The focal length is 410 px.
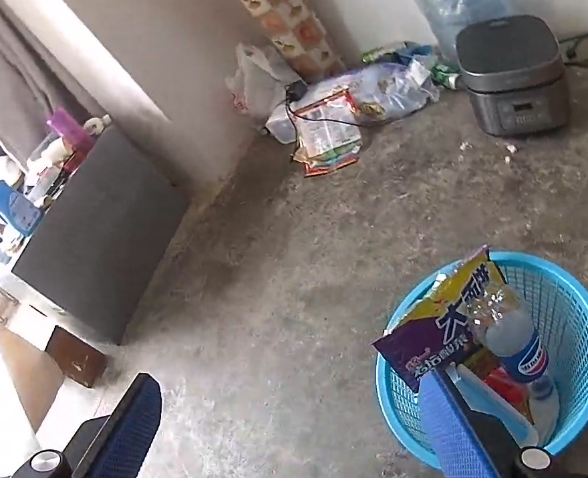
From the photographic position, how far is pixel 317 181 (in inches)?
43.41

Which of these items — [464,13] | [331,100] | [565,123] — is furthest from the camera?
[331,100]

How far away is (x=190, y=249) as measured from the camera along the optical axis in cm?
122.7

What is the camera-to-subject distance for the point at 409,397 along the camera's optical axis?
44.7 cm

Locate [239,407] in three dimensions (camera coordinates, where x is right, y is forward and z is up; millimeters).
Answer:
(-108, 765, -333)

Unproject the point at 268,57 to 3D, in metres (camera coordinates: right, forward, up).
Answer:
(-0.084, 1.328, 0.628)

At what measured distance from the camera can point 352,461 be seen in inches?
22.81

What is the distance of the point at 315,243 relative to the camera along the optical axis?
950 mm

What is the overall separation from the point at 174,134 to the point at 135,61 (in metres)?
0.273

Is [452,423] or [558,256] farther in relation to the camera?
[558,256]

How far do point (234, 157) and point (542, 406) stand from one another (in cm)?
120.8

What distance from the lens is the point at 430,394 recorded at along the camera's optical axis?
10.2 centimetres

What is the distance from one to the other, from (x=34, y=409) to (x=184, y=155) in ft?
3.225

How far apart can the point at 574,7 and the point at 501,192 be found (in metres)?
0.757

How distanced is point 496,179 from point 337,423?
1.895 ft

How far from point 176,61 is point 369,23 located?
674 mm

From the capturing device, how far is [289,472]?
24.42 inches

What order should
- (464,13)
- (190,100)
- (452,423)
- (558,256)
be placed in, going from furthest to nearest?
(190,100)
(464,13)
(558,256)
(452,423)

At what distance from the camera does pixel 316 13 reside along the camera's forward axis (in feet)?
4.406

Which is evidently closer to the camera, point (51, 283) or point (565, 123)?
point (565, 123)

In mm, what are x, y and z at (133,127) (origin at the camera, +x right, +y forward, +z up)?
(-560, 1338, 401)

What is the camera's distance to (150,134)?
4.336ft

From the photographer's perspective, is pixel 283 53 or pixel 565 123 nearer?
pixel 565 123
